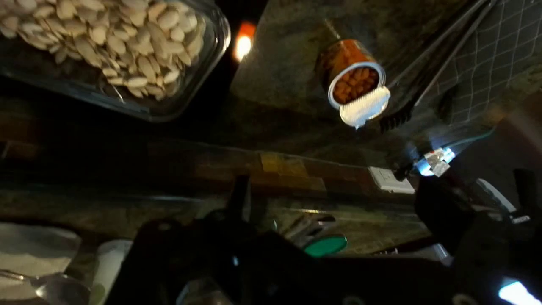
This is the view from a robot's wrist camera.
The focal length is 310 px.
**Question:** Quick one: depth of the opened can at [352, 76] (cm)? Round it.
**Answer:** It's roughly 43 centimeters from the lens.

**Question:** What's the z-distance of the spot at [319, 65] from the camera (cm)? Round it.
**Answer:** 45 centimeters or so.

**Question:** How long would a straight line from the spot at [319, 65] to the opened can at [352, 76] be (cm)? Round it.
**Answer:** Close to 5 centimeters.

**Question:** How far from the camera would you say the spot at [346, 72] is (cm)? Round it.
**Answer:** It's about 42 centimeters away.

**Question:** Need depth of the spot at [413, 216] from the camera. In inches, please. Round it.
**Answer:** The spot at [413, 216] sits about 23 inches away.

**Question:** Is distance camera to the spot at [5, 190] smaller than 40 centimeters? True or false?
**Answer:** true

